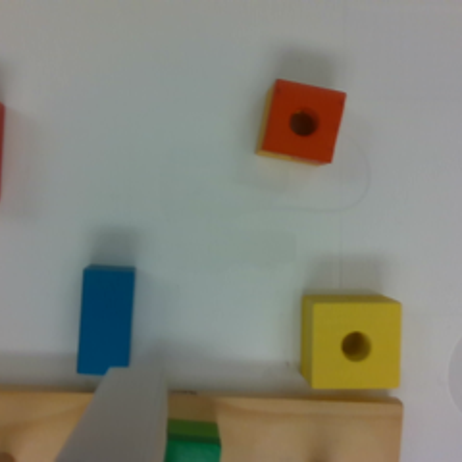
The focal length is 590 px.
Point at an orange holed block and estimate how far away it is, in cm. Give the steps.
Pixel: (303, 118)
Endpoints: (264, 115), (337, 130)
Span in the image = sqrt((337 - 264)**2 + (130 - 115)**2) = 75 px
Actual span ~ 4.2 cm
Distance = focal length * actual span / span in the image = 590 * 4.2 / 75 = 33.0 cm
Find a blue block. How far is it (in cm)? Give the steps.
Pixel: (108, 299)
Endpoints: (82, 319), (130, 322)
Span in the image = sqrt((130 - 82)**2 + (322 - 319)**2) = 48 px
Actual span ~ 2.7 cm
Distance = focal length * actual span / span in the image = 590 * 2.7 / 48 = 33.2 cm
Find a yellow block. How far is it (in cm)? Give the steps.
Pixel: (351, 332)
Endpoints: (303, 341), (399, 341)
Span in the image = 399 - 303 = 96 px
Actual span ~ 5.4 cm
Distance = focal length * actual span / span in the image = 590 * 5.4 / 96 = 33.2 cm
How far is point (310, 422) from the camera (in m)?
0.35
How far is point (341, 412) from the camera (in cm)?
35.2
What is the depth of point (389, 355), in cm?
33.8
